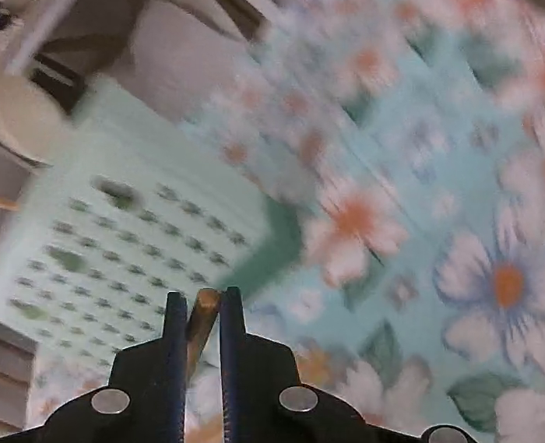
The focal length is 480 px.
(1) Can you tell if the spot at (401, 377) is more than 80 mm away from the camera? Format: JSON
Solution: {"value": true}
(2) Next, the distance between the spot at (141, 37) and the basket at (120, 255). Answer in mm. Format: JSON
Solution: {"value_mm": 1249}
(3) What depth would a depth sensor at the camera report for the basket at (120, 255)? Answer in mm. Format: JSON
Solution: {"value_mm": 260}
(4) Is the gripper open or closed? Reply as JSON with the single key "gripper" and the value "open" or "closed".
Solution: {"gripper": "closed"}
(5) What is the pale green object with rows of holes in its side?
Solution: A plastic basket
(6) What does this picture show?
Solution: A black gripper holds a thin brown stick-like object over a light blue floral cloth, with a pale green container with rows of holes nearby.
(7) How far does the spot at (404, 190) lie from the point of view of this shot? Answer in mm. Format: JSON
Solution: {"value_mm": 240}
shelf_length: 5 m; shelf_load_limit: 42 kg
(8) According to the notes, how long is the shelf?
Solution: 5 m
